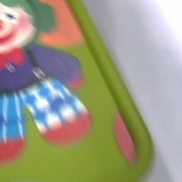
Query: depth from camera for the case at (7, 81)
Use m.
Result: 0.117
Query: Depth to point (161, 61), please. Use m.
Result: 0.233
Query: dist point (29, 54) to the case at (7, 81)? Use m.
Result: 0.015
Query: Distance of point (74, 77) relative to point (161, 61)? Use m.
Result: 0.122
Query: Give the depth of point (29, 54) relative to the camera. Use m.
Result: 0.124
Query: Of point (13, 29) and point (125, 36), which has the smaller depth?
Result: point (13, 29)
